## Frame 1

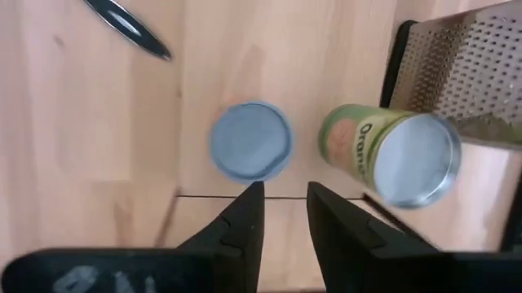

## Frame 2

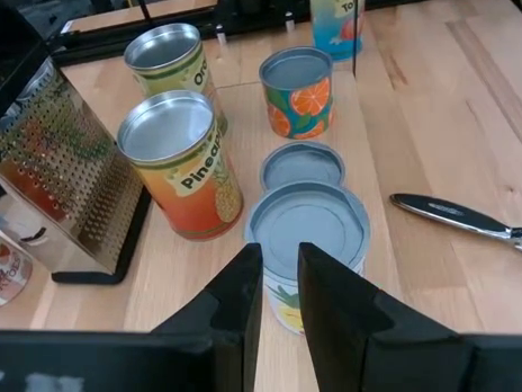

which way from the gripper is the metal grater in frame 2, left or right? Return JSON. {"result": "left"}
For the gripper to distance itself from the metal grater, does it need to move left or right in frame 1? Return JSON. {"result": "left"}
